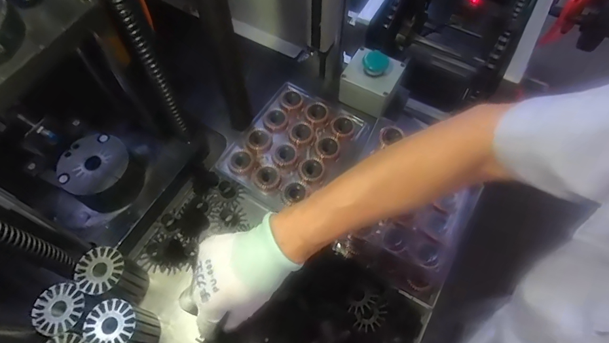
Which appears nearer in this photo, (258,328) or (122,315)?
(122,315)

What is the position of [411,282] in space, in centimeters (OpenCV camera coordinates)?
(14.3, 14.8, 51.7)

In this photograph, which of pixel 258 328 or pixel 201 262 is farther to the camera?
pixel 258 328

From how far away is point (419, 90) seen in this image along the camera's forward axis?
3.009 ft

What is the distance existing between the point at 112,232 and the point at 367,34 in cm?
51.1

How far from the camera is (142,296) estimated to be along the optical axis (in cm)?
49.0

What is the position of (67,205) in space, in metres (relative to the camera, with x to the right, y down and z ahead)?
(-0.309, 0.044, 0.505)

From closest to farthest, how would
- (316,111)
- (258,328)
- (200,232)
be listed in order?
(258,328)
(200,232)
(316,111)

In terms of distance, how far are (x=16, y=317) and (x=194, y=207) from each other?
24.2 cm

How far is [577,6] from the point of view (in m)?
0.713

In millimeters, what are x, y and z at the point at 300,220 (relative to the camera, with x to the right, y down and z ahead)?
(-3, 47, 374)

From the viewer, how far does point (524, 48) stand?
82.2cm

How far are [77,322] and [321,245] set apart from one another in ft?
0.885

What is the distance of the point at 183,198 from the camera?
1.802ft

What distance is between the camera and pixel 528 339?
309 mm

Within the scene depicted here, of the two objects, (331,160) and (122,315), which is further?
(331,160)

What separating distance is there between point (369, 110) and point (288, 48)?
19.2 centimetres

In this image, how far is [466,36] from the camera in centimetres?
85.8

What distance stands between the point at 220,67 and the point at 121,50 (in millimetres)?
122

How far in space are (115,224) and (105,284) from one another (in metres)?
0.100

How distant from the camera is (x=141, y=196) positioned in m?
0.521

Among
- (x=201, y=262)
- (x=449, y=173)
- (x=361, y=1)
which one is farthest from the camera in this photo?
(x=361, y=1)

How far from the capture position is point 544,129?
0.930 ft
